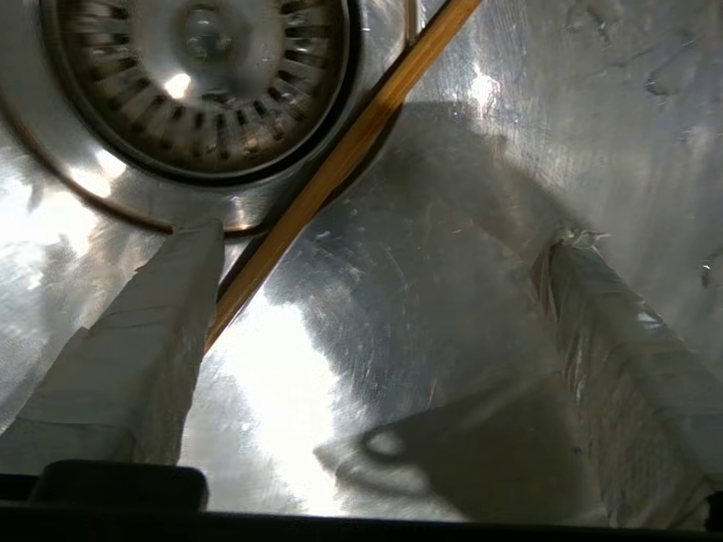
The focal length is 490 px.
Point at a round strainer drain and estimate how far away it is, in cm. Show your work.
Location: (205, 77)
Endpoints: (69, 90), (338, 90)
Apparent size = 338 − 69 = 269 px
Physical size ≈ 8.3 cm
Depth = focal length × physical size ÷ apparent size = 490 × 8.3 ÷ 269 = 15.1 cm
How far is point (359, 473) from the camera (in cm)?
20.2
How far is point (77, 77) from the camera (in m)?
0.15
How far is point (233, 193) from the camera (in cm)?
16.2
